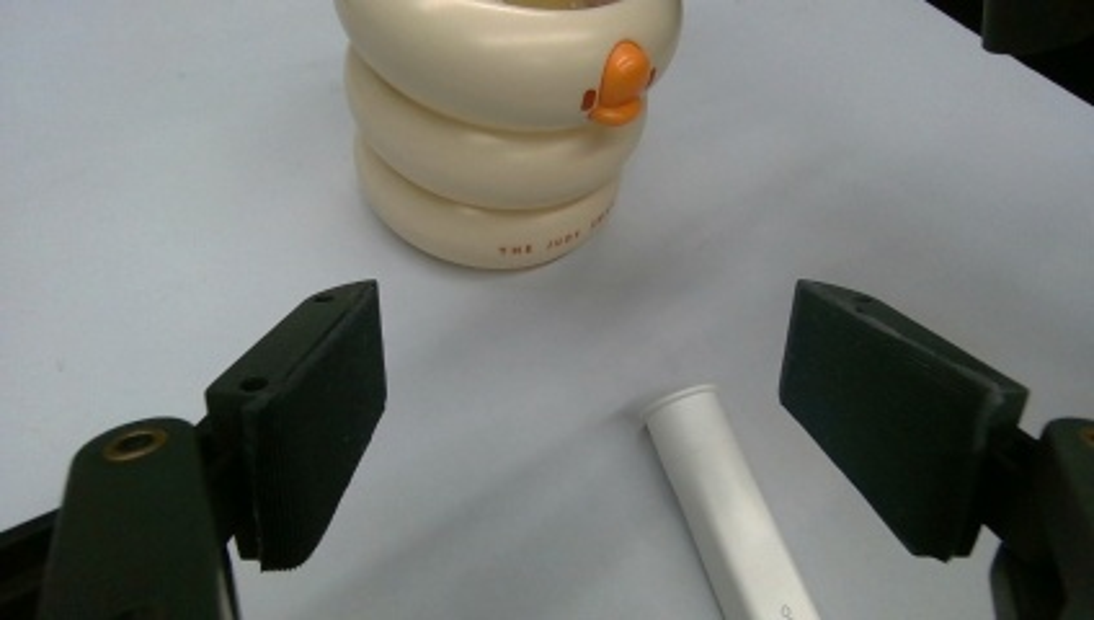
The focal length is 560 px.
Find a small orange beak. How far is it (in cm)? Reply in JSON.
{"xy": [615, 86], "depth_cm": 14.6}
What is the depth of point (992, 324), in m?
0.246
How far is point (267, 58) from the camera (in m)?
0.258
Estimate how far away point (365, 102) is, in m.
0.170
